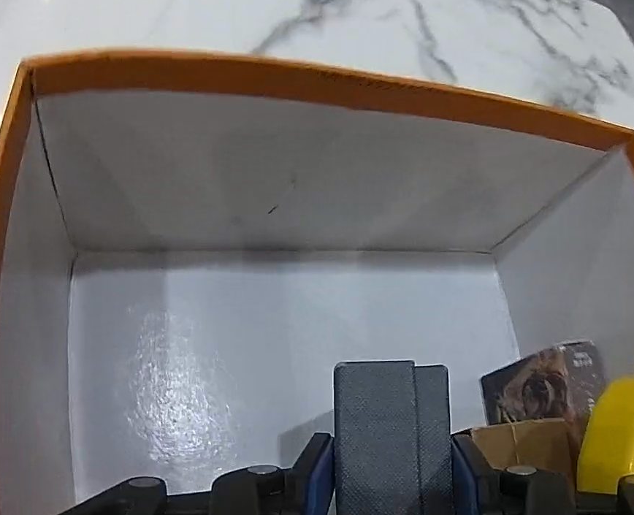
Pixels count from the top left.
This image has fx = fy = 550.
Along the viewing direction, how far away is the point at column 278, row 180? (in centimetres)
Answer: From the lens, the point at column 278, row 180 is about 18.9 centimetres away.
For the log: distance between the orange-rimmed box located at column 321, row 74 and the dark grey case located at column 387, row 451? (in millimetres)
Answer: Between the orange-rimmed box located at column 321, row 74 and the dark grey case located at column 387, row 451, the distance is 103 millimetres.
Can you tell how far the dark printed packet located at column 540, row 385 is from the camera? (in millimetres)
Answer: The dark printed packet located at column 540, row 385 is at a depth of 205 millimetres.
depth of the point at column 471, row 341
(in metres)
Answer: Relative to the camera, the point at column 471, row 341 sits at a depth of 0.258 metres.
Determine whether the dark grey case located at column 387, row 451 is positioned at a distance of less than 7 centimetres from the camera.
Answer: no
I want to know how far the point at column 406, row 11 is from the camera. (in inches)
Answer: From where the picture was taken, the point at column 406, row 11 is about 14.2 inches away.
